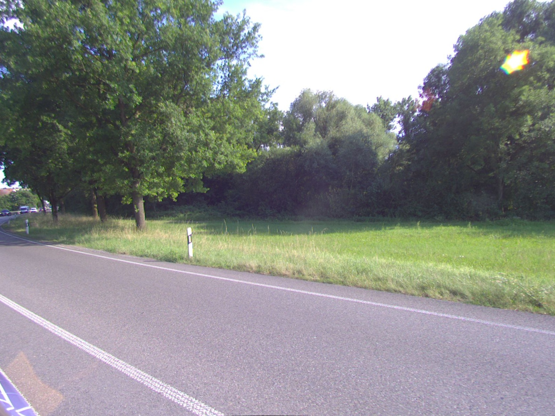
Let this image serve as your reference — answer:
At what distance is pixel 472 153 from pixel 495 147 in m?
1.57

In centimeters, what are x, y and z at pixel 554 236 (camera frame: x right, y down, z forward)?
(1415, 141, 1804)

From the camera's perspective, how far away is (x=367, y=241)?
1895 centimetres

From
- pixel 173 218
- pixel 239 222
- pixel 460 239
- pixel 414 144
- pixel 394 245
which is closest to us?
pixel 394 245

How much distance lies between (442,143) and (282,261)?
25728 mm

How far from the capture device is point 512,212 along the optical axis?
27141mm

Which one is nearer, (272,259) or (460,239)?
(272,259)

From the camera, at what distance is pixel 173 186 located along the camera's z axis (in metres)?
24.6

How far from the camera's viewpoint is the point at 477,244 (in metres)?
16.0

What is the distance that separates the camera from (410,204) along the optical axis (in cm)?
3141

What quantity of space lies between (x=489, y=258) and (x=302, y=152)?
78.5 feet

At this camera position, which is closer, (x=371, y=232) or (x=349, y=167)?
(x=371, y=232)

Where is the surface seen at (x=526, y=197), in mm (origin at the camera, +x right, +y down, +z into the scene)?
(19462, -792, 27571)

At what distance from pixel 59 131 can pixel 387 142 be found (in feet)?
183

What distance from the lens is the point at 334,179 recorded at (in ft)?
117

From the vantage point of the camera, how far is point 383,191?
31.7m

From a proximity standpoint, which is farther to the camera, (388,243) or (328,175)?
(328,175)

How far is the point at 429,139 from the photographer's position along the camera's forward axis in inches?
1247

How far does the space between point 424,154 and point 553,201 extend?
9.92m

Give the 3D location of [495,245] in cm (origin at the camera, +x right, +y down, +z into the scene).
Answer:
(969, 164, 1567)

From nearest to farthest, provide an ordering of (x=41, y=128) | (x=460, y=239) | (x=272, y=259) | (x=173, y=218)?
(x=272, y=259) → (x=460, y=239) → (x=41, y=128) → (x=173, y=218)

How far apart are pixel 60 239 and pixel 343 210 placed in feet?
79.5

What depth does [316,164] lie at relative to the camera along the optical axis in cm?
3412
